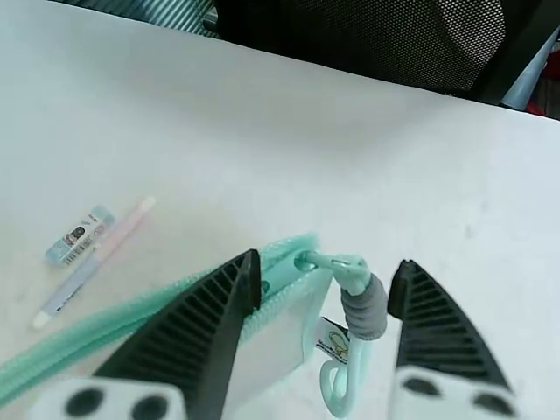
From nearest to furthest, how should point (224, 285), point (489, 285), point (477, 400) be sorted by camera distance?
point (477, 400) < point (224, 285) < point (489, 285)

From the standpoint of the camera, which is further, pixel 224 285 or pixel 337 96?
pixel 337 96

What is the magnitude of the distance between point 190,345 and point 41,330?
27.1 centimetres

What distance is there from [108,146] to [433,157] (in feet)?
0.972

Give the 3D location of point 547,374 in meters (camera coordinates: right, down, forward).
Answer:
(0.189, 0.120, 0.289)

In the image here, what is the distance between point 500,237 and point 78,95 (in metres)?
0.407

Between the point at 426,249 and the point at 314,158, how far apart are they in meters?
0.124

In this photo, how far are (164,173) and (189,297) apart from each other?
26.7cm

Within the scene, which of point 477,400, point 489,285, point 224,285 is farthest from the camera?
point 489,285

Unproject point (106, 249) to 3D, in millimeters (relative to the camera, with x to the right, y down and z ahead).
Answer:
(-152, 33, 329)

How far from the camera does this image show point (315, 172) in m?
0.352

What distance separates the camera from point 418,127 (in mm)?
366

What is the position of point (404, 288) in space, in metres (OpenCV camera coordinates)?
(0.033, 0.022, 0.113)

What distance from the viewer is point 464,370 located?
0.079 meters

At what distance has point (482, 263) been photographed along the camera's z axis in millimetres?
320

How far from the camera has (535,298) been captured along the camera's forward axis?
309mm

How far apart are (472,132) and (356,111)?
0.353ft

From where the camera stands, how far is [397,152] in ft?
1.173

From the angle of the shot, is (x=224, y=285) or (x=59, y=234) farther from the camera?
(x=59, y=234)

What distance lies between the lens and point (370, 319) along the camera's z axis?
0.150 m

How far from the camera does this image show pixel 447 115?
0.370 m

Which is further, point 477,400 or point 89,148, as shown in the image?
point 89,148

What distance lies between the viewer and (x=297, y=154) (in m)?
0.359
